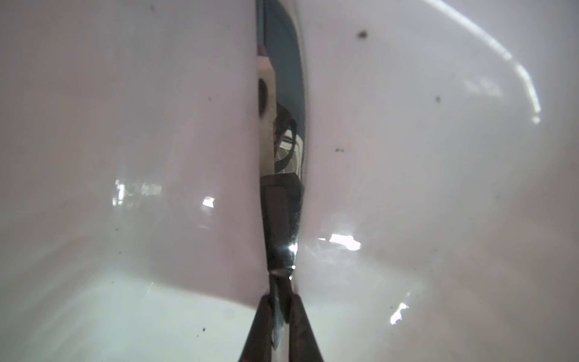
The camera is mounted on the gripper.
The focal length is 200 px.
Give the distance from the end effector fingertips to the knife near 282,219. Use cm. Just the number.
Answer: 4.4
